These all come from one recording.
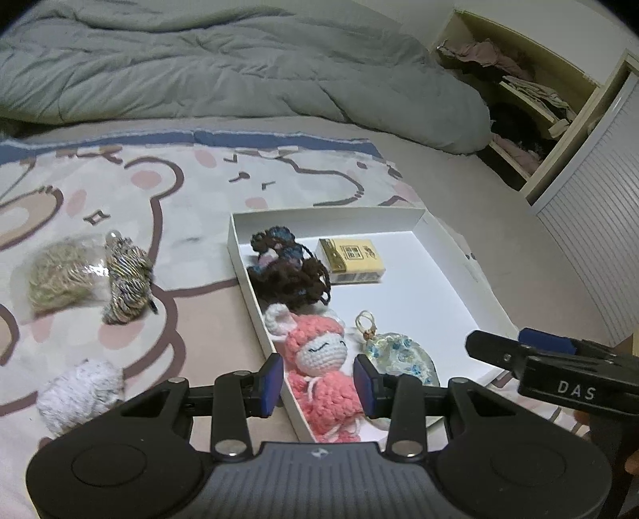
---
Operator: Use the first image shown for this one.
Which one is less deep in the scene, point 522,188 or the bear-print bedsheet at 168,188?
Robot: bear-print bedsheet at 168,188
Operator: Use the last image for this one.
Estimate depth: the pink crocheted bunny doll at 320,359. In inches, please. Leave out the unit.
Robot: 9.5
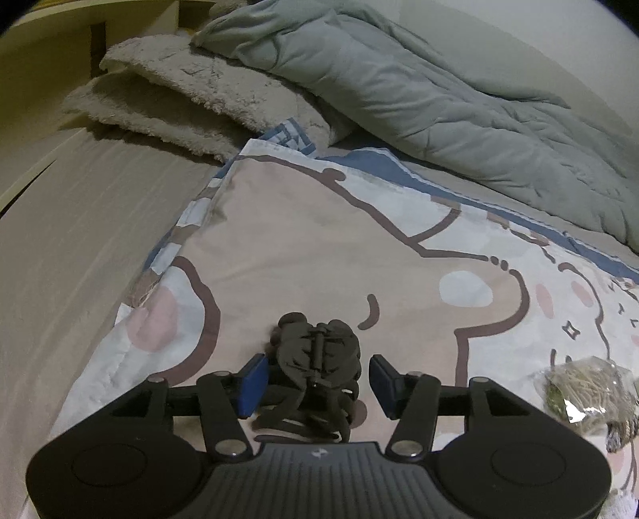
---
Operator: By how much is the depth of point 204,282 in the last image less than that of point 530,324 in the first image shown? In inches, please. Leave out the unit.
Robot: 11.3
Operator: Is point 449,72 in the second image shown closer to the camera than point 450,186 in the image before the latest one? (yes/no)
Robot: yes
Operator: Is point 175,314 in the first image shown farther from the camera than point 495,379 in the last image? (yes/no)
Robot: yes
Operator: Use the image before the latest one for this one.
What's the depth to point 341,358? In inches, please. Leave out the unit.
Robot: 9.9
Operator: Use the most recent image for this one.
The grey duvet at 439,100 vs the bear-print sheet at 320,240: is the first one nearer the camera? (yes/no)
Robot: no
